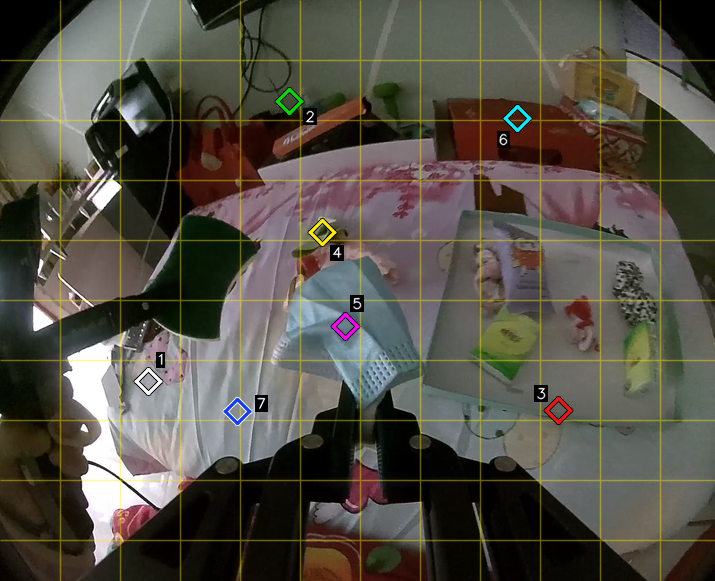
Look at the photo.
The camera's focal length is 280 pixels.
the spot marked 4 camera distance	32.3 centimeters.
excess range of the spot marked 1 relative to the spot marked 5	23.9 centimeters.
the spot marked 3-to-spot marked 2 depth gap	49.9 centimeters.
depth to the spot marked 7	27.7 centimeters.
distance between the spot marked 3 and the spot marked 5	22.2 centimeters.
